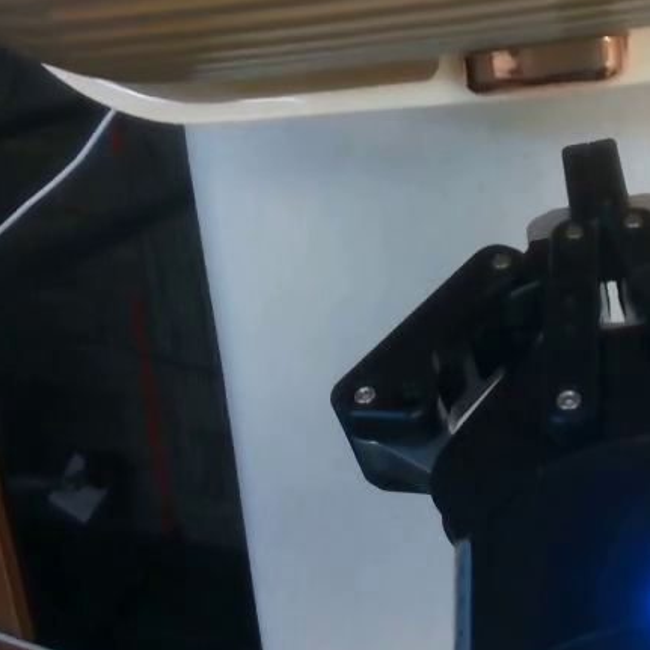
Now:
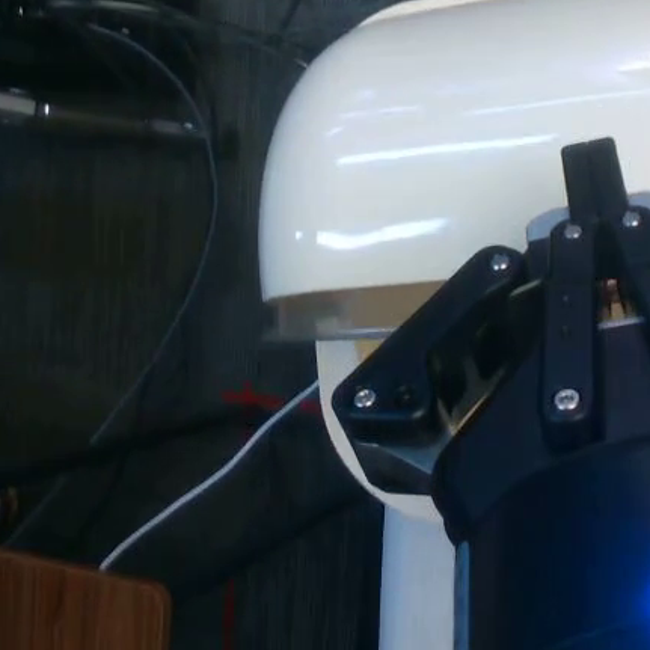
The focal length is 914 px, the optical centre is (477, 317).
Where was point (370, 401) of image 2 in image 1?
moved
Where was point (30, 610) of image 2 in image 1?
out of view
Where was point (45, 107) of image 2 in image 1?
out of view
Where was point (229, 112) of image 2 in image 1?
out of view
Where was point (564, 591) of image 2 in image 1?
on the gripper
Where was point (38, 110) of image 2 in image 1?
out of view
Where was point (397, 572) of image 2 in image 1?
[218, 232]
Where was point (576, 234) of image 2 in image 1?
moved
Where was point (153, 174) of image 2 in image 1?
out of view
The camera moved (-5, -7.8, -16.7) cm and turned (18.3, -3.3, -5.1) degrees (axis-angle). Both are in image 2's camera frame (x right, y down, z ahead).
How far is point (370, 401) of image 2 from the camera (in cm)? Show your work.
Same point in image 1: it moved, so can't triangulate
Depth ≈ 15.9 cm
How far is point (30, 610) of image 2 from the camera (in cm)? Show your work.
Same point in image 1: out of view, so can't triangulate
Depth ≈ 75.1 cm
